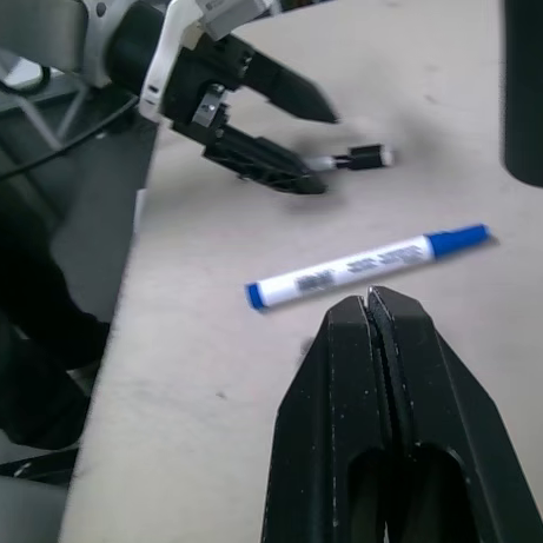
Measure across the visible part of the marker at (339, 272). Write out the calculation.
Actual size ≈ 12.5 cm
Opposite edges: (247, 298), (488, 232)
Size in the image = √((488 − 247)² + (298 − 232)²) = 250 px
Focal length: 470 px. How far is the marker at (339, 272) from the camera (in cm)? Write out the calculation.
Depth = focal length × actual size / size in the image = 470 × 12.5 / 250 = 23.5 cm
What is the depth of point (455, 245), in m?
0.232
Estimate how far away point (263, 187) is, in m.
0.309
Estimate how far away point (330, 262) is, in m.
0.237
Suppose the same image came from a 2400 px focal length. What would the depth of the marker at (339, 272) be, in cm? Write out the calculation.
Depth = focal length × actual size / size in the image = 2400 × 12.5 / 250 = 120.0 cm
